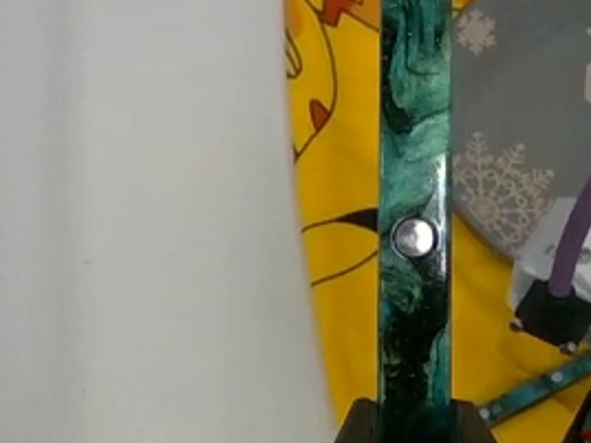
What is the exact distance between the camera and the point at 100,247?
522mm

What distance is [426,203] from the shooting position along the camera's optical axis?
0.132m

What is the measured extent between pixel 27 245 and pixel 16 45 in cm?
12.6

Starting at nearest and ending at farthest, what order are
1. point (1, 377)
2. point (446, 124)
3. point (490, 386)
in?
point (446, 124)
point (490, 386)
point (1, 377)

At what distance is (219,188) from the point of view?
1.717 feet

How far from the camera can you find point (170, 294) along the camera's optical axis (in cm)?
50.8

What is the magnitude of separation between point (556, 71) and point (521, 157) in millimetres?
59

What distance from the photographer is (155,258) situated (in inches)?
20.30

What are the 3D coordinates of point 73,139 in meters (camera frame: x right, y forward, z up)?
(-0.128, 0.544, 0.046)

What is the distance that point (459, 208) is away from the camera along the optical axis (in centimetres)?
48.0

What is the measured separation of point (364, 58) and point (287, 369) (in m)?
0.193

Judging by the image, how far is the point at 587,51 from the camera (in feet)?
1.678

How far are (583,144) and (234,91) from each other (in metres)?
0.209

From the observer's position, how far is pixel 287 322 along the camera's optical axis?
19.45 inches

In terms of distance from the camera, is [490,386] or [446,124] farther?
[490,386]

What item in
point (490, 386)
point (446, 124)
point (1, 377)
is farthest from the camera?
point (1, 377)

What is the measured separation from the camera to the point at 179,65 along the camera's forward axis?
1.803 ft

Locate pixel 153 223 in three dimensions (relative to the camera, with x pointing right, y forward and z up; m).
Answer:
(-0.080, 0.522, -0.003)

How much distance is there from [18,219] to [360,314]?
207 millimetres

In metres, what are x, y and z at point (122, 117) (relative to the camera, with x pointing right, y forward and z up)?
(-0.100, 0.544, 0.059)

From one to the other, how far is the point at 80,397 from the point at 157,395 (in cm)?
4.3
